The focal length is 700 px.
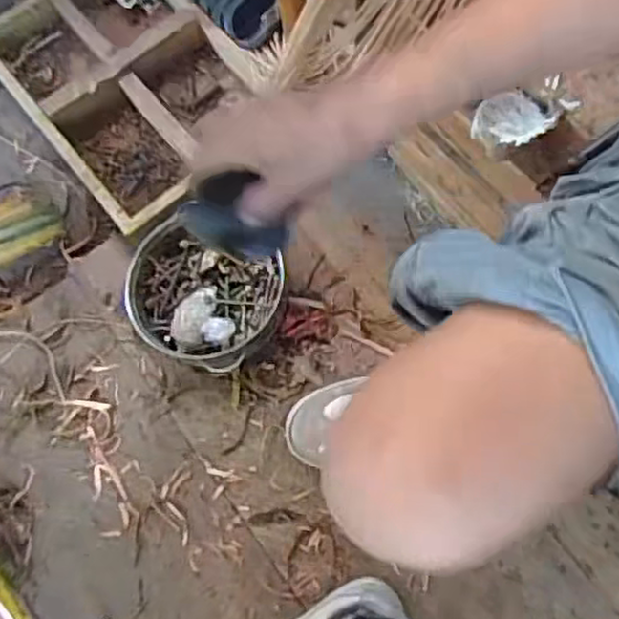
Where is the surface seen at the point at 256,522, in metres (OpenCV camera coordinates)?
(-0.055, 0.222, 0.746)

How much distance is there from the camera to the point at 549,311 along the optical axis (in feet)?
1.042

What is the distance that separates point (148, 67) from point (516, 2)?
1.981 ft

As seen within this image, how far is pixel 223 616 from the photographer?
0.714m

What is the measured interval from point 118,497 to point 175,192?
337mm

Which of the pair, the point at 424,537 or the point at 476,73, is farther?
the point at 476,73

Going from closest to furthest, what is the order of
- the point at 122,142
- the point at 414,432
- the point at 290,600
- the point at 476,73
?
1. the point at 414,432
2. the point at 476,73
3. the point at 290,600
4. the point at 122,142

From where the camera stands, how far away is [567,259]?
331 mm

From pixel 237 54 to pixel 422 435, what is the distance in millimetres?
688

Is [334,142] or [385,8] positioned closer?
[334,142]

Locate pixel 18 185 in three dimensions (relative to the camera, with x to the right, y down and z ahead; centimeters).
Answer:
(-36.1, -15.5, 87.8)

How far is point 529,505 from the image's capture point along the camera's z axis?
0.324m

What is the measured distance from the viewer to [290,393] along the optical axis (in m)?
0.782

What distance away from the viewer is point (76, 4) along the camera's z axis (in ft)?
2.975

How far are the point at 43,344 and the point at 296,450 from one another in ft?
1.012

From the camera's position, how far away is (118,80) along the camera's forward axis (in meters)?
0.857

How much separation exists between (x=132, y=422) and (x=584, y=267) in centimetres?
57.2

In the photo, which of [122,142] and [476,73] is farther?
[122,142]

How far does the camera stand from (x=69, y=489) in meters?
0.757

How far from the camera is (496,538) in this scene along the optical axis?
0.323 m

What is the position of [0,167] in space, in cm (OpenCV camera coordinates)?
(-38.6, -17.9, 88.5)

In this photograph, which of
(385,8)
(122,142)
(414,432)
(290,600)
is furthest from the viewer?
(122,142)

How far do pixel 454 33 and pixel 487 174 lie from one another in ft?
1.042
